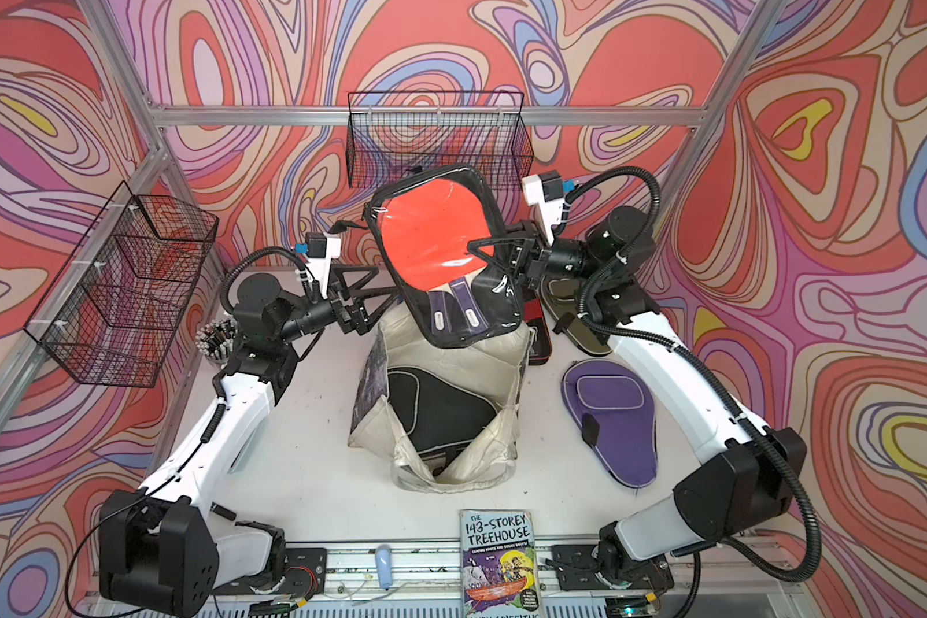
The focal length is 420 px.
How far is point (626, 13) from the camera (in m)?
0.788
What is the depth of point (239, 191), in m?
1.062
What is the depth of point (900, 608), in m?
0.582
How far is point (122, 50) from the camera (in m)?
0.797
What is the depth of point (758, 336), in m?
0.791
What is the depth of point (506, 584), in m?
0.711
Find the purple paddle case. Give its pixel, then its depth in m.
(612, 410), 0.918 m
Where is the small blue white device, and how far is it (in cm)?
(383, 552), 73.3 cm
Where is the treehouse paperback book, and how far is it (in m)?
(499, 596), 0.704 m
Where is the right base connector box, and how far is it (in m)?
(627, 616), 0.715 m
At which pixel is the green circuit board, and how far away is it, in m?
(265, 613), 0.721 m
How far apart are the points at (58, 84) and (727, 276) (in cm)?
127.9
